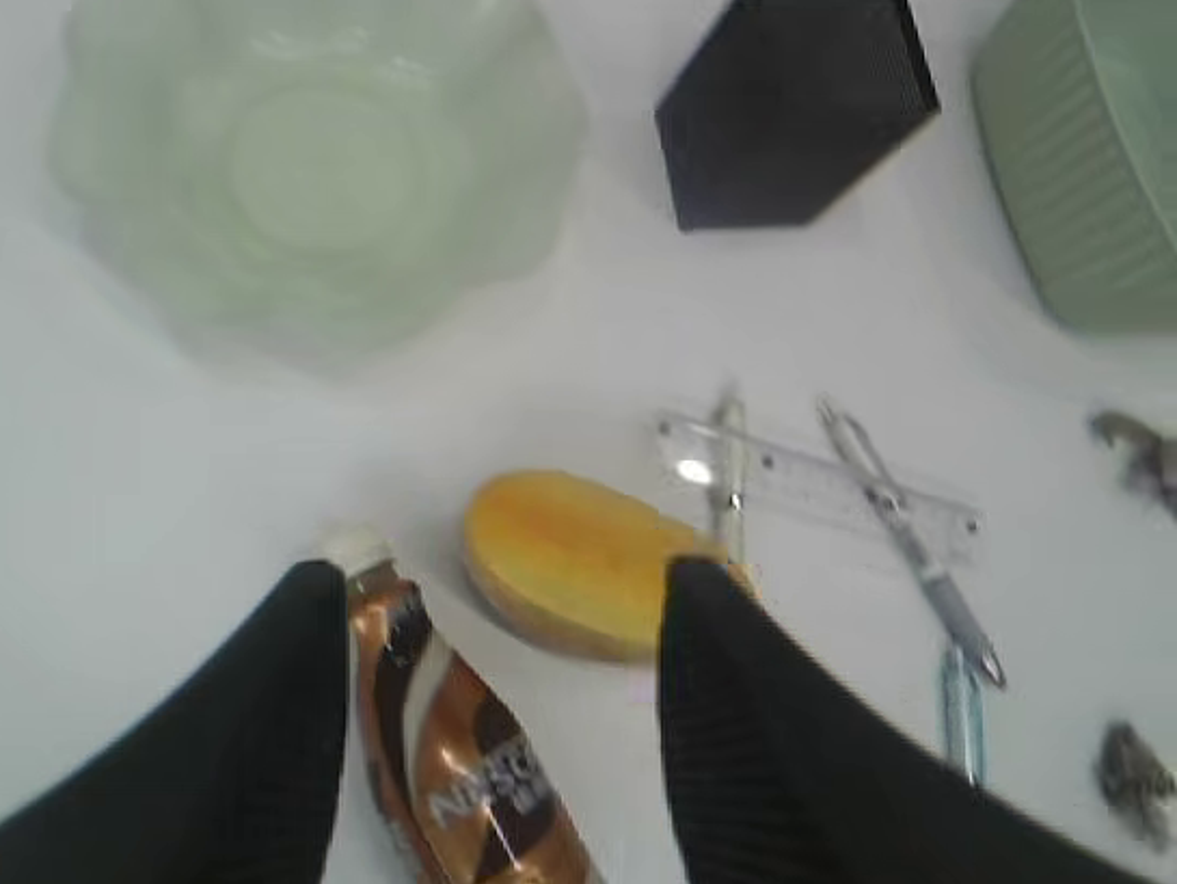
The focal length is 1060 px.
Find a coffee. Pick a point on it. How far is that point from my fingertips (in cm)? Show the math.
Where the fingertips would meet: pixel (507, 636), depth: about 12.0 cm
Coffee: pixel (467, 761), depth: about 35.3 cm
Ahead = object depth - fingertip depth = 35.3 - 12.0 = 23.3 cm
Right of the fingertips: about -0.9 cm
Down from the fingertips: about 10.2 cm
Distance = sqrt(ahead^2 + right^2 + down^2) = sqrt(23.3^2 + (-0.9)^2 + 10.2^2) = 25.5 cm
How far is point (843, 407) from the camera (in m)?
0.497
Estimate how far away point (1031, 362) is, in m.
0.531
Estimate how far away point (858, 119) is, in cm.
42.7
